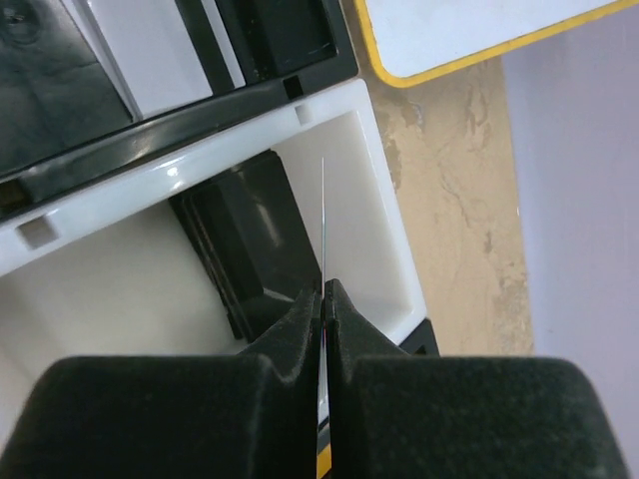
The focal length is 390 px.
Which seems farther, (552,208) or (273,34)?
(552,208)

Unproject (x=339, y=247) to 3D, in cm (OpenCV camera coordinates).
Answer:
(0.7, 0.2, 20.4)

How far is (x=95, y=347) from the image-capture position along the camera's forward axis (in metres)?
0.171

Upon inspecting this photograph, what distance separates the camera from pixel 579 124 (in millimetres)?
371

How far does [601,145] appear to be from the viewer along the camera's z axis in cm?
36.5

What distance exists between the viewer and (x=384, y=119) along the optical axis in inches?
10.91

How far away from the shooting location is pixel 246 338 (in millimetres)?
206

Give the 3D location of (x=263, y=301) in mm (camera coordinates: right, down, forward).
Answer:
(-33, 30, 207)

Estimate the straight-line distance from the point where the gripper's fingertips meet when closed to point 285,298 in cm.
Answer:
7.1

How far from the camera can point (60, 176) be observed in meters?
0.096

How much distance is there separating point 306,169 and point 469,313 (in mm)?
260

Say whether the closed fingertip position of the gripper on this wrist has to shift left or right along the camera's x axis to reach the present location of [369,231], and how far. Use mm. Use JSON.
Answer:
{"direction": "right", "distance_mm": 21}

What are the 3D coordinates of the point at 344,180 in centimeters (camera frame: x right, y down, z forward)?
(0.8, -2.9, 17.7)

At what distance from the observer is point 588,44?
1.118ft

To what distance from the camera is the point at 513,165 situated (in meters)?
0.404

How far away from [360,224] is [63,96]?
0.135m

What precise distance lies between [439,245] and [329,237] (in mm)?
161

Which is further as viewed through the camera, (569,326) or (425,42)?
(569,326)

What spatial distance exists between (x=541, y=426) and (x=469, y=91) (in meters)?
0.361

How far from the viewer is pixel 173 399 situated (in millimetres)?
32

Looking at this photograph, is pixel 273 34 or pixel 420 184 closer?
pixel 273 34

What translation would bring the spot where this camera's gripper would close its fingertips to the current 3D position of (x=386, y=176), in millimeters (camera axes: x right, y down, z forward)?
(27, -45, 20)

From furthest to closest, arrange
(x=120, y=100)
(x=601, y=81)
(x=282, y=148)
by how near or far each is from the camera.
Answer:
(x=601, y=81)
(x=282, y=148)
(x=120, y=100)

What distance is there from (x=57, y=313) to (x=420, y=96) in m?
0.272

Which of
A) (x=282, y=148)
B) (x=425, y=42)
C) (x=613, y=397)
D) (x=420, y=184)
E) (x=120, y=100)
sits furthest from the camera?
(x=613, y=397)

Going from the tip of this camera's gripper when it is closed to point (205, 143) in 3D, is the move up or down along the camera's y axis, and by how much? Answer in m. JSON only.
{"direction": "up", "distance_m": 0.046}

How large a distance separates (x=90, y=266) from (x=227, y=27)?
0.125 m
